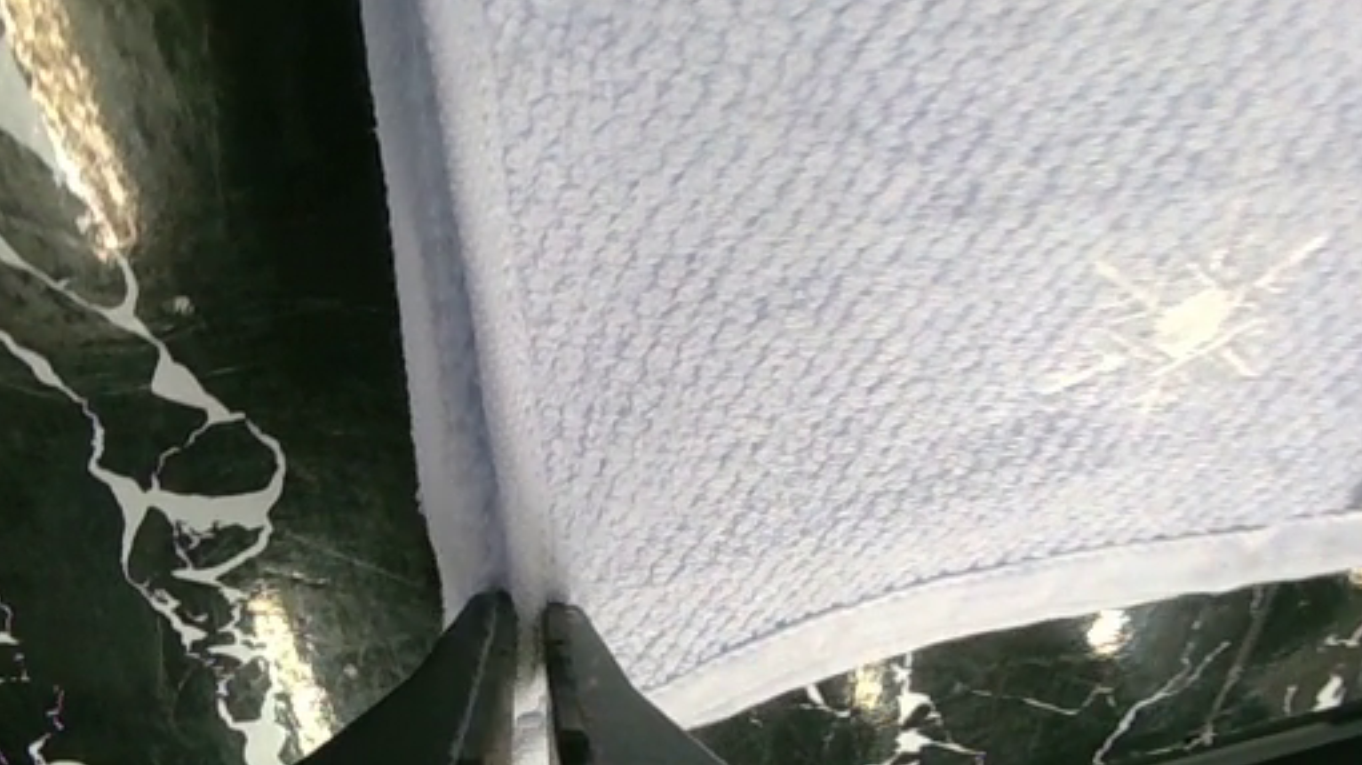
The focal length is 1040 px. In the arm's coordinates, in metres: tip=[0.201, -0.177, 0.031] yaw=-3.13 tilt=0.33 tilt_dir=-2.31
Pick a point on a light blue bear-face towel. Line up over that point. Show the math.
Light blue bear-face towel: at (891, 217)
Where the gripper would land: (507, 560)
Offset right in the image ~ 0.056 m
Offset up in the image ~ 0.050 m
Image right, in the arm's axes = (cos(yaw), sin(yaw)) = (cos(-3.13), sin(-3.13)) = (-1.000, -0.012)
Image up, in the arm's axes = (-sin(yaw), cos(yaw)) = (0.012, -1.000)
Move = offset right * image right + offset up * image up = 0.056 * (-1.000, -0.012) + 0.050 * (0.012, -1.000) = (-0.055, -0.051) m
New position = tip + move = (0.201, -0.177) + (-0.055, -0.051) = (0.146, -0.228) m
Length of the move = sqrt((-0.055)**2 + (-0.051)**2) = 0.075 m
Lined up to begin with (within 0.02 m)? 0.075 >= 0.02, so no
